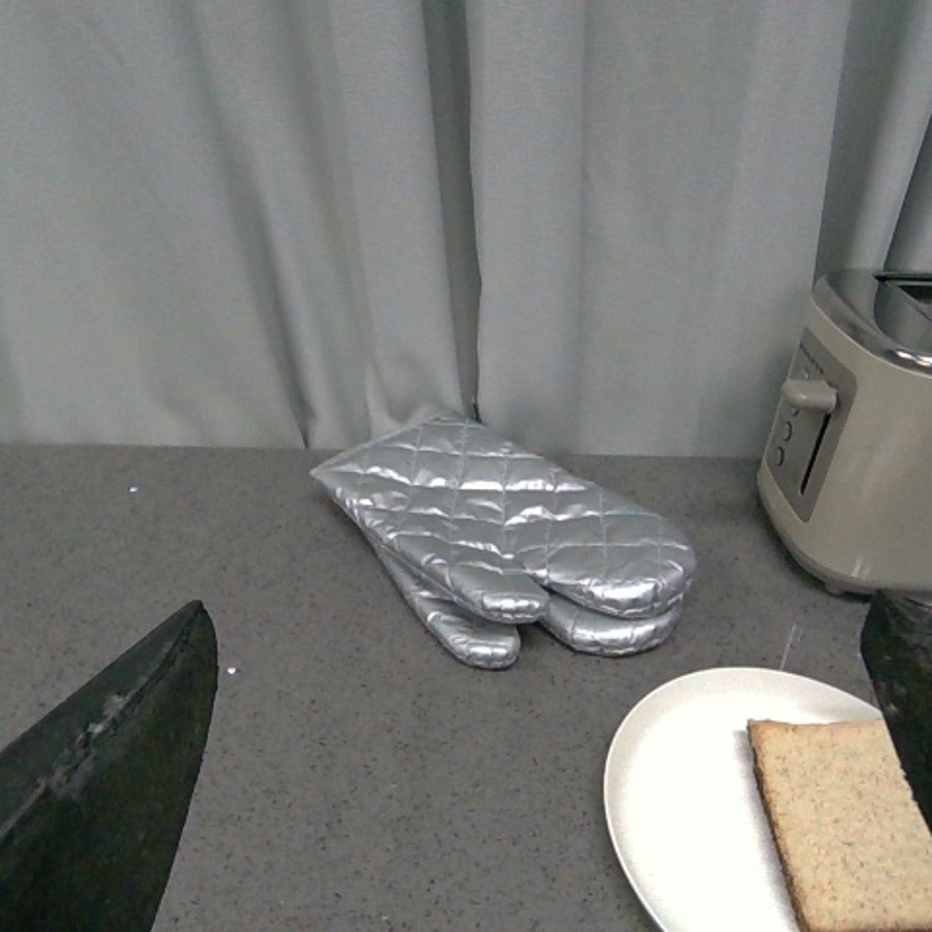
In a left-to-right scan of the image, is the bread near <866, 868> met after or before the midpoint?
After
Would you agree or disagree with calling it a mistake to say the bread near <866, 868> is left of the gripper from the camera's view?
Agree
